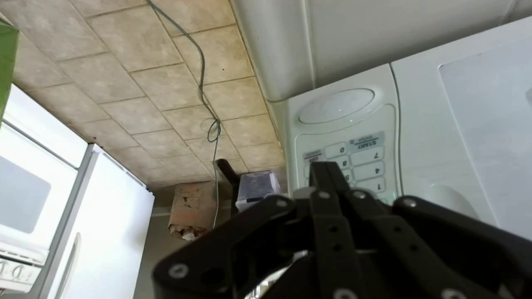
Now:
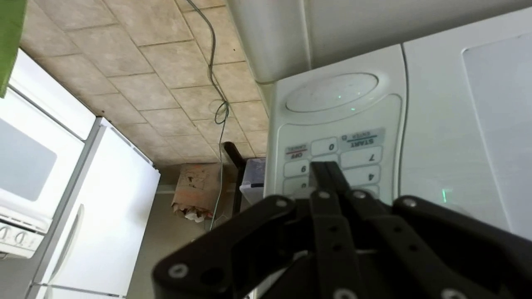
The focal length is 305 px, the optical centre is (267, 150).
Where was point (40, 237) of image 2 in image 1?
[38, 270]
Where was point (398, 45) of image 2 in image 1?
[387, 65]
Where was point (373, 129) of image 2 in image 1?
[374, 133]
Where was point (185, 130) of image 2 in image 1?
[178, 150]
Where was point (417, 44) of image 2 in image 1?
[402, 63]
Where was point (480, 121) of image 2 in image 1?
[457, 120]
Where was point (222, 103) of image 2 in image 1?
[213, 121]
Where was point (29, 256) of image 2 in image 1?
[26, 291]
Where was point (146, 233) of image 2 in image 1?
[144, 257]
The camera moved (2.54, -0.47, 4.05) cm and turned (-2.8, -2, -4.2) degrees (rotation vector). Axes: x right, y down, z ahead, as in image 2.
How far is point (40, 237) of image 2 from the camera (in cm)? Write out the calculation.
Same point in image 1: (38, 270)
Lens distortion: small
Without the rotation = (38, 270) rotated by (2.8, 2, 4.2) degrees = (50, 234)
Disparity in x = 50 - 40 = 10 px
Pixels from centre = 50 - 267 = -217 px
Depth = (focal length * move right - pixels from centre * move ahead) / disparity = (305 * 2.54 - (-217) * 4.05) / 10 = (774.7 - (-878.85)) / 10 = 1653.55 / 10 = 165.4 cm
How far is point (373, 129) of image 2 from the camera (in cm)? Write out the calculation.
Same point in image 1: (374, 133)
Lens distortion: small
Without the rotation = (374, 133) rotated by (2.8, 2, 4.2) degrees = (388, 126)
Disparity in x = 388 - 373 = 15 px
Pixels from centre = 388 - 267 = 121 px
Depth = (focal length * move right - pixels from centre * move ahead) / disparity = (305 * 2.54 - 121 * 4.05) / 15 = (774.7 - 490.05) / 15 = 284.65 / 15 = 19.0 cm
